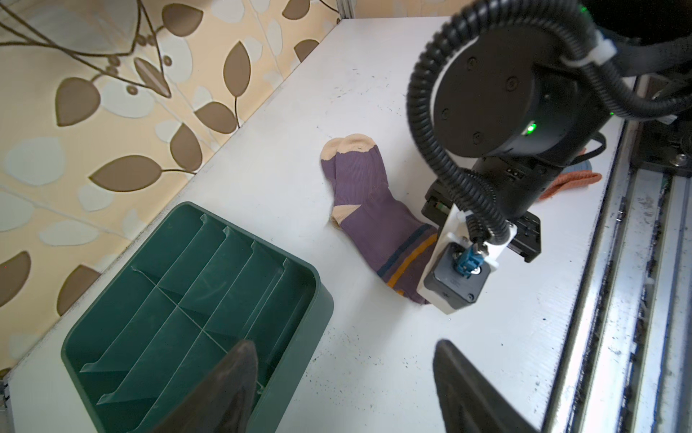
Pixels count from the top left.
In the gripper's forward direction, the gap from the tips to the green divided tray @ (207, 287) measures 20.5 centimetres.
Lining my fingers up with the green divided tray takes a sideways move of 19.3 centimetres to the left.
